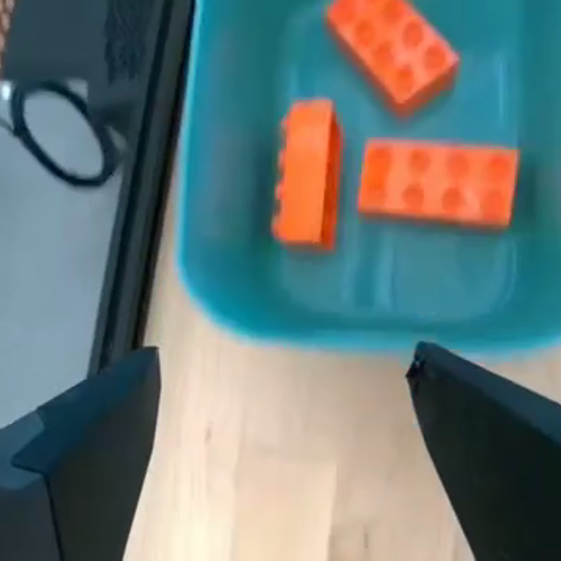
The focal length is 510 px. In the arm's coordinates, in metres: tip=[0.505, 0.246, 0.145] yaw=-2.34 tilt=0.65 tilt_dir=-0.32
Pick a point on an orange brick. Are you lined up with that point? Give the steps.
Orange brick: at (304, 225)
Spot straight below the gripper: (354, 388)
Offset right in the image ≈ -0.012 m
Offset up in the image ≈ 0.065 m
Image right, in the arm's axes = (cos(yaw), sin(yaw)) = (cos(-2.34), sin(-2.34)) = (-0.696, -0.718)
Image up, in the arm's axes = (-sin(yaw), cos(yaw)) = (0.718, -0.696)
Move = offset right · image right + offset up · image up = -0.012 · (-0.696, -0.718) + 0.065 · (0.718, -0.696) = (0.055, -0.037) m
Goal = tip + move = (0.505, 0.246) + (0.055, -0.037) = (0.560, 0.209) m
Length of the move = √(0.055² + (-0.037)²) = 0.066 m
Lined up (within 0.02 m)? 0.066 ≥ 0.02, so no
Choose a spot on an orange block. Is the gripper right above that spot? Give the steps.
Orange block: at (429, 181)
Spot straight below the gripper: (354, 388)
Offset right in the image ≈ 0.037 m
Offset up in the image ≈ 0.081 m
Image right, in the arm's axes = (cos(yaw), sin(yaw)) = (cos(-2.34), sin(-2.34)) = (-0.696, -0.718)
Image up, in the arm's axes = (-sin(yaw), cos(yaw)) = (0.718, -0.696)
Move = offset right · image right + offset up · image up = 0.037 · (-0.696, -0.718) + 0.081 · (0.718, -0.696) = (0.032, -0.083) m
Goal = tip + move = (0.505, 0.246) + (0.032, -0.083) = (0.537, 0.163) m
Length of the move = √(0.032² + (-0.083)²) = 0.089 m
Lined up (within 0.02 m)? 0.089 ≥ 0.02, so no
